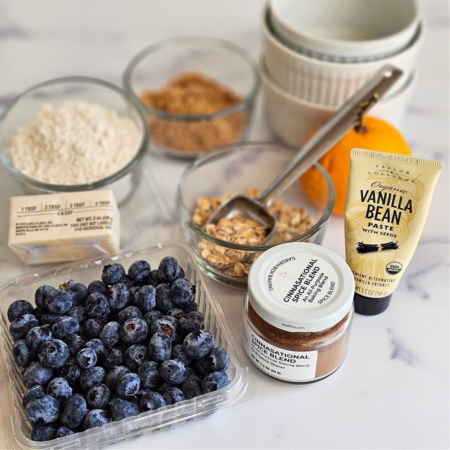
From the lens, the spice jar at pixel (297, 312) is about 43 cm away.
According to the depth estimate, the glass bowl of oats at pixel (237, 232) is 51 cm from the camera.
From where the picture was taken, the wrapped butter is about 50 cm away.
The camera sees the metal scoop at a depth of 53 cm.
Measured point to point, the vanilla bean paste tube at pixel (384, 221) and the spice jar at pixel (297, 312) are 7 cm apart.
